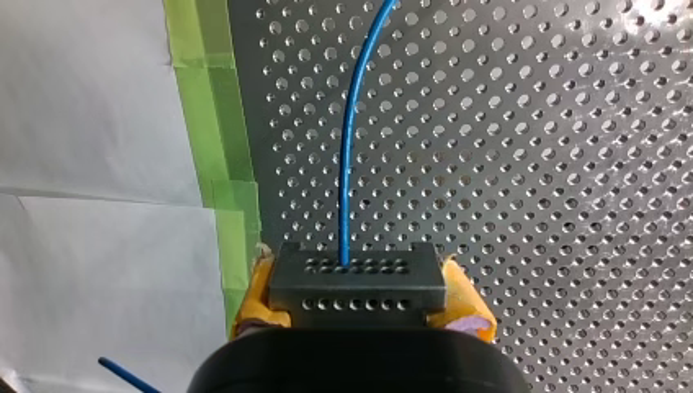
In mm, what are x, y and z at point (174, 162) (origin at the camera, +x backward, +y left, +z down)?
(-419, 148, -40)

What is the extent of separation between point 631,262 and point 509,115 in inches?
6.26

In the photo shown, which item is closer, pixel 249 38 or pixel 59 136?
pixel 249 38

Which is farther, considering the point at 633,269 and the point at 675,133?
the point at 633,269

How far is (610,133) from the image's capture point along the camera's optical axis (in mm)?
359

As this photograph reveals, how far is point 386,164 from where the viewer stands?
392 millimetres

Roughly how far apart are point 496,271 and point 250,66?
25.8 cm

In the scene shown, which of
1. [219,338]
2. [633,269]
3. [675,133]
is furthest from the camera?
[219,338]

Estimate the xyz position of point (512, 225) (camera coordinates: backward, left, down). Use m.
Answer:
(-0.400, -0.133, 0.012)

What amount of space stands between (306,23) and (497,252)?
23.5cm

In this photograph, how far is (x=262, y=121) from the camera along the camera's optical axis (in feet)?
1.290

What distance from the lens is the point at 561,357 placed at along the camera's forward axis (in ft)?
1.435

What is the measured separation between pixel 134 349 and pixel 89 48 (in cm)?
30.5

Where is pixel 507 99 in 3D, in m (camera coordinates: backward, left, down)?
(-0.360, -0.116, -0.081)

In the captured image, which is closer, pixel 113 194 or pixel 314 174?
pixel 314 174

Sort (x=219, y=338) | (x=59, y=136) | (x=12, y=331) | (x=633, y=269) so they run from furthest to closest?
(x=12, y=331) → (x=219, y=338) → (x=59, y=136) → (x=633, y=269)

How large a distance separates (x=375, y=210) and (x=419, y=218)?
0.037 metres

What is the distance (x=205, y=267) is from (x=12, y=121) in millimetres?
210

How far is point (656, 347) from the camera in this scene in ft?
1.378

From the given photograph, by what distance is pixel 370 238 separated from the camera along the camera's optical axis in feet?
1.376

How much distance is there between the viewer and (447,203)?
1.304ft

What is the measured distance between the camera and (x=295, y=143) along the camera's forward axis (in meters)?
0.396

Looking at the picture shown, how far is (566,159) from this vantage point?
0.371m
